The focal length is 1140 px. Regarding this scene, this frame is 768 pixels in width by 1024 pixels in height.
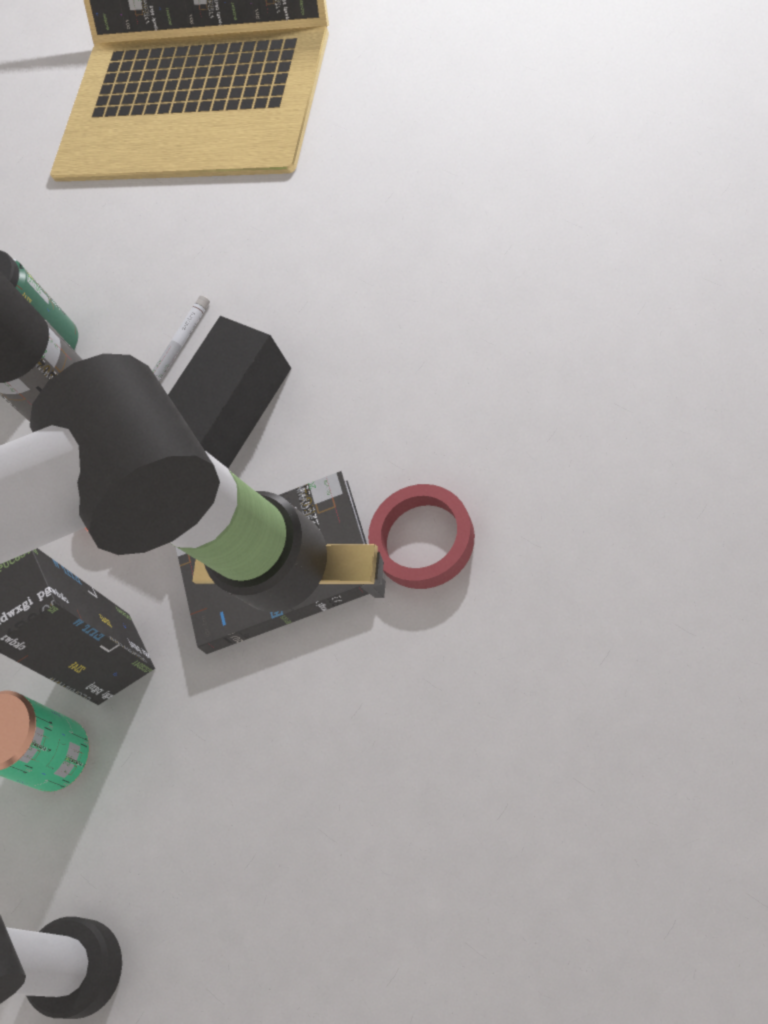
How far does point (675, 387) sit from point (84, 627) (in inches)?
23.97

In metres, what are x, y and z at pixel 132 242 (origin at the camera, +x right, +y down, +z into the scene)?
(-0.306, -0.328, 1.387)

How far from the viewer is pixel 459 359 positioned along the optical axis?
1.201 meters

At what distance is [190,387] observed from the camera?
118.8 cm

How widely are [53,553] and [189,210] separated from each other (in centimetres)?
45.5

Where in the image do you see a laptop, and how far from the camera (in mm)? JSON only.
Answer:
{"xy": [193, 89], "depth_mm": 1451}

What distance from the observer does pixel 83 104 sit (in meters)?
1.492

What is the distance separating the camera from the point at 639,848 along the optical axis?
96.1 cm

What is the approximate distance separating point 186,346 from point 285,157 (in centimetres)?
26.6

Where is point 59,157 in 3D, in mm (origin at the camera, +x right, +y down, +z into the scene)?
(-416, -455, 1462)

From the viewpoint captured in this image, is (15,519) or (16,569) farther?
(16,569)

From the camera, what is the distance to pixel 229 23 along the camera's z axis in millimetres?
1469

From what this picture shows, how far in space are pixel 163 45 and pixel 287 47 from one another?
18.1 centimetres

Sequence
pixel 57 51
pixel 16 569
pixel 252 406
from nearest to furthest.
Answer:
pixel 16 569 → pixel 252 406 → pixel 57 51

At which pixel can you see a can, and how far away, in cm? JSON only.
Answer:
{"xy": [39, 744], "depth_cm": 103.9}

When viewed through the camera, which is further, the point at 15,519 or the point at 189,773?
the point at 189,773

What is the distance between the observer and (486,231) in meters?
1.260

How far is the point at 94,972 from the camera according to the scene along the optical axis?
39.35 inches

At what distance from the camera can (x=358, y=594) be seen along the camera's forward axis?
1112mm
